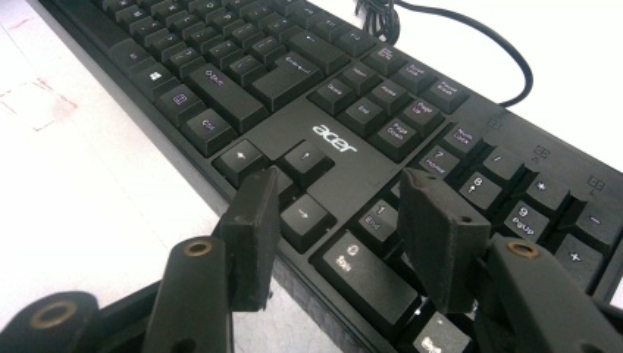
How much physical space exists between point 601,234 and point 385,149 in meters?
0.084

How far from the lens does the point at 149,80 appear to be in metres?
0.162

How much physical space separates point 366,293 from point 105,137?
15.1 centimetres

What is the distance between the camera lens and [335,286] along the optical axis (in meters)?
0.109

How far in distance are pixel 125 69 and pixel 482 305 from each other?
188 millimetres

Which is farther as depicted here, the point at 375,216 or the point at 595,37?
the point at 595,37

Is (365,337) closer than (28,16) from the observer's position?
Yes

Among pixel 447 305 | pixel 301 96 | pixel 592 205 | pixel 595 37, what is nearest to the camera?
pixel 447 305

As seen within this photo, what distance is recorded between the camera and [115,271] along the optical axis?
0.125 m

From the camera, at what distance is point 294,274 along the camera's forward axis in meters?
0.115

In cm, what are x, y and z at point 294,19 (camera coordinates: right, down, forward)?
(-1.0, -9.6, 19.6)

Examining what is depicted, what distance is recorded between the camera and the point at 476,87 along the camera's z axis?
195 millimetres

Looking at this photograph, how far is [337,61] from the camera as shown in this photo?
170mm

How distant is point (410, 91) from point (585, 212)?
3.44 inches

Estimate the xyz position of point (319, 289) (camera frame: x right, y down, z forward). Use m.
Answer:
(0.003, 0.039, 0.110)

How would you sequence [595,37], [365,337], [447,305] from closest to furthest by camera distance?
[447,305]
[365,337]
[595,37]

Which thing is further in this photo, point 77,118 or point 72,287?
point 77,118

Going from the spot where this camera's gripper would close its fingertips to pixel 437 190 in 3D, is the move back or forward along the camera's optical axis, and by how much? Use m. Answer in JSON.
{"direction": "back", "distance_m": 0.030}

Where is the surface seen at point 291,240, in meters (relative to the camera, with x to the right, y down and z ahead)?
(-0.007, 0.024, 0.118)

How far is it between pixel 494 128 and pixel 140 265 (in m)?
0.165

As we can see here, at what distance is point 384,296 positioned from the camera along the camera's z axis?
0.339ft

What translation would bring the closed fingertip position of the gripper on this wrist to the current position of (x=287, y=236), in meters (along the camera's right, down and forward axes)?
(-0.018, 0.016, 0.006)

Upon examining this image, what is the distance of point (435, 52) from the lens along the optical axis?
0.214 metres

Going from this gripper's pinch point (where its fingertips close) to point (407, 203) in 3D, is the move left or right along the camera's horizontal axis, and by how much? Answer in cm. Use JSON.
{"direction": "right", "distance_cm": 1.8}

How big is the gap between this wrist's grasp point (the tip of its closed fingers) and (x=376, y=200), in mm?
24

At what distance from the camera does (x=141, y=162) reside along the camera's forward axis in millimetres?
156
